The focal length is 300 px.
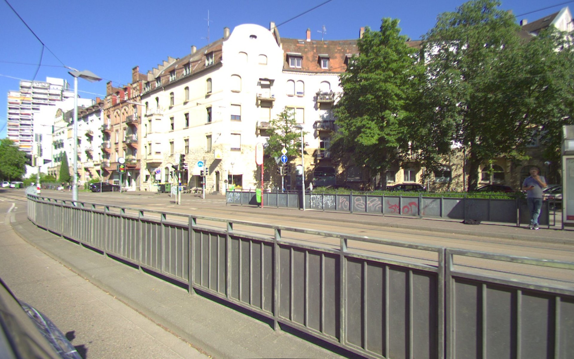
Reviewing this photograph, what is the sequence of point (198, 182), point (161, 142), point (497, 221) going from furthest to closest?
point (161, 142)
point (198, 182)
point (497, 221)

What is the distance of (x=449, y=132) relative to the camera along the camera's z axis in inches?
697

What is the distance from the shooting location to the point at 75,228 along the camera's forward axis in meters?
6.61

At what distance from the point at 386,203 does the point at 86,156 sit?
6892 centimetres

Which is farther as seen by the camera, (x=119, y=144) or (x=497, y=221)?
(x=119, y=144)

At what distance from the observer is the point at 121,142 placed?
53.5 metres

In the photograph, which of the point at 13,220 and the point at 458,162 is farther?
the point at 458,162

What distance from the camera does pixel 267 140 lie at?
36.7m

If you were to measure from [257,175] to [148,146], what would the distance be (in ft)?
64.1

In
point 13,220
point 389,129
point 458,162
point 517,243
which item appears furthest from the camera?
point 458,162

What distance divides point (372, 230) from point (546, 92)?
12.5 metres

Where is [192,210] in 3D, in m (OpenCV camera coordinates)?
(-5.10, 1.74, 16.89)

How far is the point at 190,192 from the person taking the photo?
38.8 metres

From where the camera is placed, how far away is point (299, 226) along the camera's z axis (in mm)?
10491

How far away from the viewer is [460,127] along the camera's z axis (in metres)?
18.3

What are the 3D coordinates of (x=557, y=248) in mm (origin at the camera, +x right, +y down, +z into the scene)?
(6332, 1571, 6880)

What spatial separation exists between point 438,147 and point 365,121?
524cm

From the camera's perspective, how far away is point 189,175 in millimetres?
39269

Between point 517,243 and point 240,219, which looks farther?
point 240,219

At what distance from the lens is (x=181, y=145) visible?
40.7 m

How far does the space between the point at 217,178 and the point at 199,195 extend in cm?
288

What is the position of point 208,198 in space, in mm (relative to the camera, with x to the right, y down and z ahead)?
(-7981, 2059, 32215)

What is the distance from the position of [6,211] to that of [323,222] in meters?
17.5
